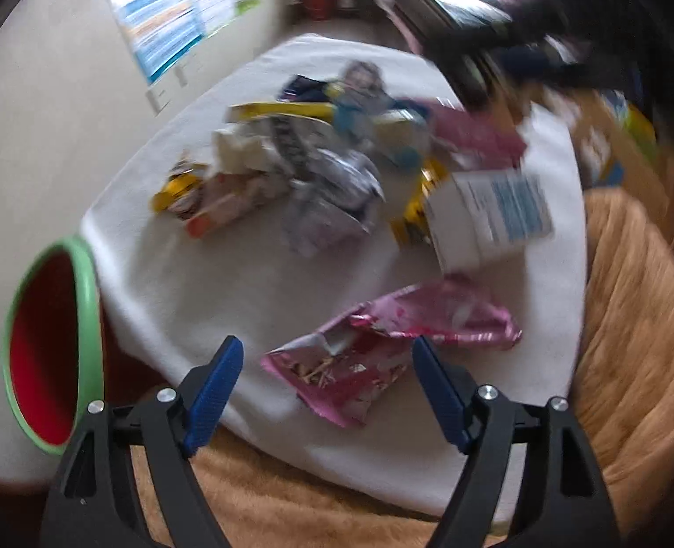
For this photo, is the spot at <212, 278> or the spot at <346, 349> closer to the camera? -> the spot at <346, 349>
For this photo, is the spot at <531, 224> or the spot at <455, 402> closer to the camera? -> the spot at <455, 402>
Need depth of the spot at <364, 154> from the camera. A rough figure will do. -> around 189 millimeters
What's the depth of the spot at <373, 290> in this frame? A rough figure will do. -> around 184 millimeters
